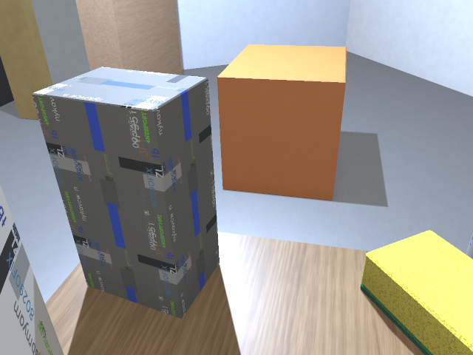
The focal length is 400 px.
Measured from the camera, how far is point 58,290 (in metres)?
0.34

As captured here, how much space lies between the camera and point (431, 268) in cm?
29.1

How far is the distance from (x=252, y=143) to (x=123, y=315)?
133.6cm

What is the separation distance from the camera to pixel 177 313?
30.4cm

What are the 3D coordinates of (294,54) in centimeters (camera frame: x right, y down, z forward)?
(25.6, -54.3, 177.1)

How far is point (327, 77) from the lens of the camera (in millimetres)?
1457

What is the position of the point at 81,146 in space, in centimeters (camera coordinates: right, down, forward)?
(-10.0, -2.0, 25.9)

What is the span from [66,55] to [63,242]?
214.9 cm

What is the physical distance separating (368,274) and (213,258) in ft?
0.41

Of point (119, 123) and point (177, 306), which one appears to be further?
point (177, 306)

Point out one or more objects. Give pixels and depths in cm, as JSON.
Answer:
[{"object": "box", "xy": [136, 181], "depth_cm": 25.3}]

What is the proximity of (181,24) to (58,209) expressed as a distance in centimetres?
218.3

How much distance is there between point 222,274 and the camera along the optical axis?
1.134 ft

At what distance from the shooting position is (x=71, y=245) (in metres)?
1.46

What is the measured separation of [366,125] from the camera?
92.01 inches

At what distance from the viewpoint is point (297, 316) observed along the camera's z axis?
0.999ft

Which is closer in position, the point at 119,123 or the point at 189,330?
the point at 119,123

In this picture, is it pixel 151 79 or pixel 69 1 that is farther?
pixel 69 1
